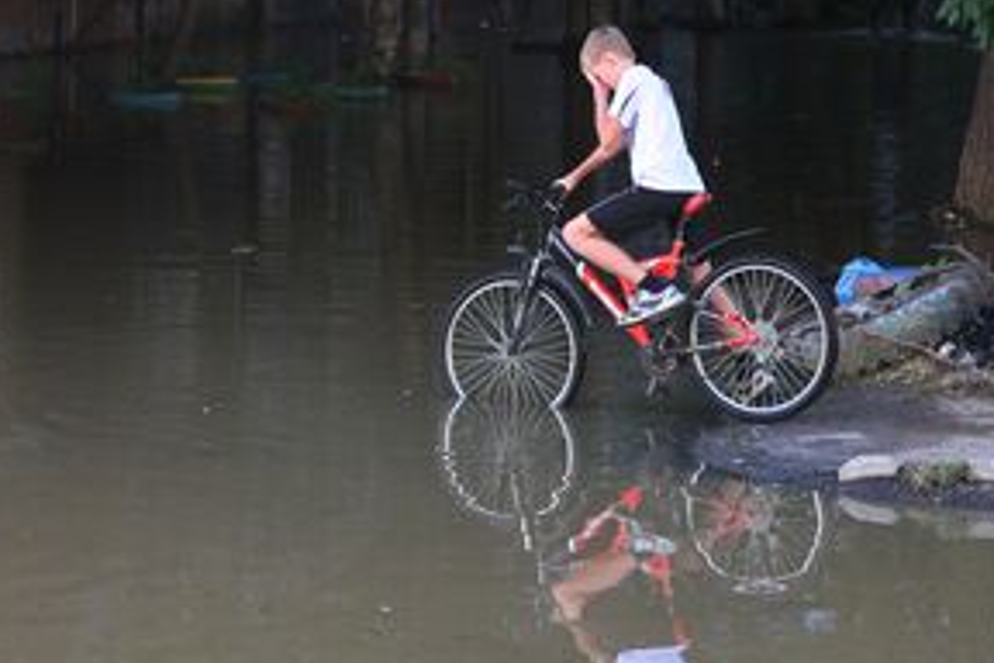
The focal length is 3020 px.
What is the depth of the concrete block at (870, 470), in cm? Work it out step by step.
Opposite edges: (837, 470), (903, 464)
True size ≈ 22.7 cm
Size in pixels = √((903 − 837)² + (470 − 464)²) = 66 px
Depth = focal length × true size / size in pixels = 3020 × 22.7 / 66 = 1038.7 cm
